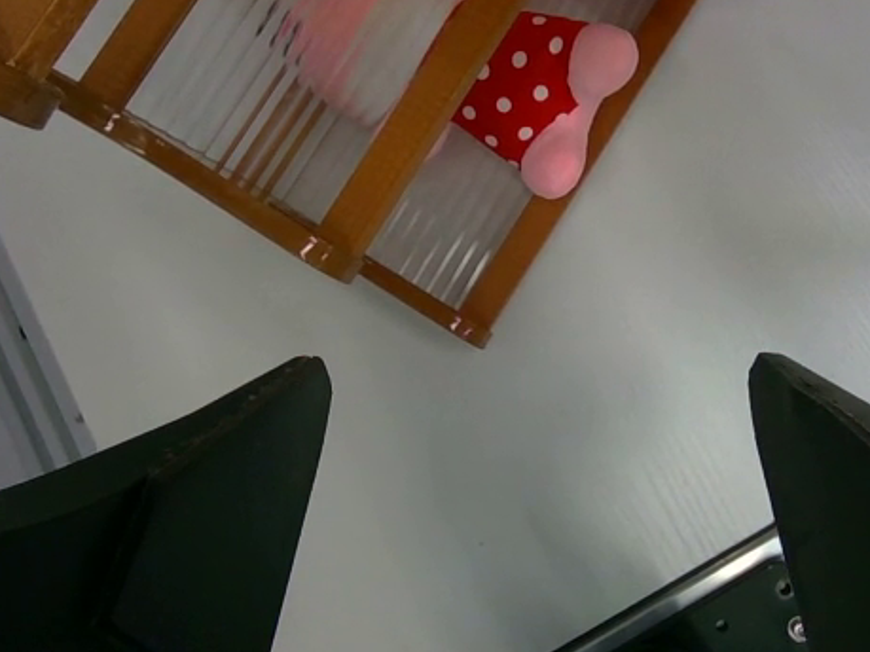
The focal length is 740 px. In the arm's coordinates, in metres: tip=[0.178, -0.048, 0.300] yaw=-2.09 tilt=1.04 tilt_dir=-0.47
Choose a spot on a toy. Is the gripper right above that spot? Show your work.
Toy: at (544, 84)
Spot straight below the gripper: (587, 392)
Gap right in the image ≈ -0.016 m
Gap up in the image ≈ 0.153 m
Image right, in the arm's axes = (cos(yaw), sin(yaw)) = (cos(-2.09), sin(-2.09)) = (-0.496, -0.868)
Image up, in the arm's axes = (-sin(yaw), cos(yaw)) = (0.868, -0.496)
Move = gap right × image right + gap up × image up = -0.016 × (-0.496, -0.868) + 0.153 × (0.868, -0.496) = (0.141, -0.062) m
Target = tip + move = (0.178, -0.048) + (0.141, -0.062) = (0.319, -0.110) m
Length of the move = √(0.141² + (-0.062)²) = 0.154 m
Lined up (within 0.02 m)? 0.154 ≥ 0.02, so no
